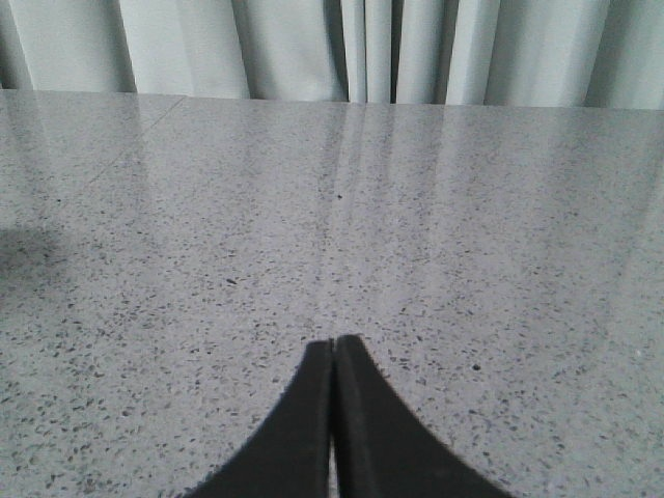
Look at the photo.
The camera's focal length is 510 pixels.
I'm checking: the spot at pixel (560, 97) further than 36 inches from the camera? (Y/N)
N.
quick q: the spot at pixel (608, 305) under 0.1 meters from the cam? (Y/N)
N.
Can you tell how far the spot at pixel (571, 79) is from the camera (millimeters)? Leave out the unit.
571
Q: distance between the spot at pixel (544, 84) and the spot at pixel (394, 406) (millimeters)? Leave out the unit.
589
